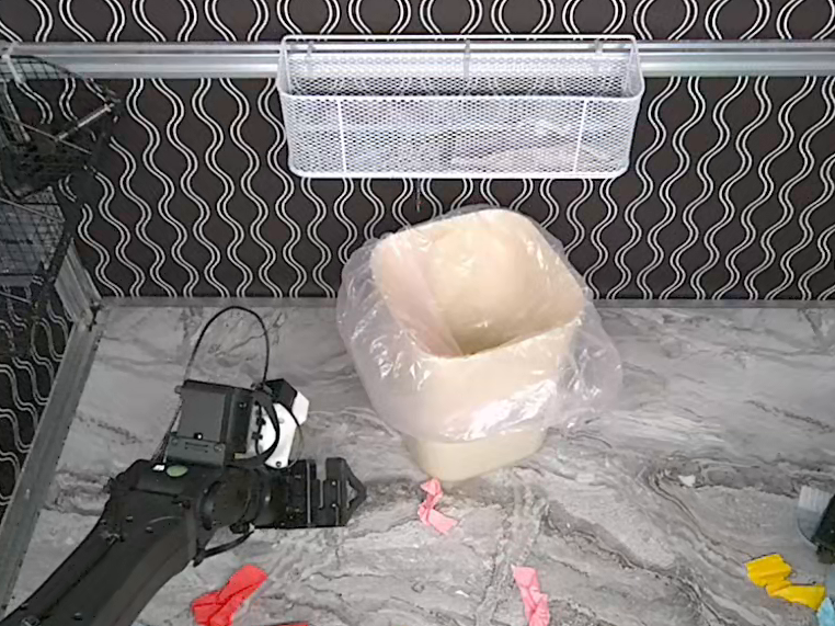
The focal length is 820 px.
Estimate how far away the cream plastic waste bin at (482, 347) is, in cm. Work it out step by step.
Opposite edges: (387, 347), (578, 347)
Physical span ~ 20.0 cm
Span in pixels = 578 - 387 = 191 px
Depth = focal length * physical span / span in pixels = 820 * 20.0 / 191 = 85.9 cm
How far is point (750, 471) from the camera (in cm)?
105.0
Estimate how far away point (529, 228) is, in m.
0.95
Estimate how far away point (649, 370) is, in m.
1.15
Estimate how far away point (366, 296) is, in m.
0.88
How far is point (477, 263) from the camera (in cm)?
98.8
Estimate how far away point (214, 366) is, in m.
1.15
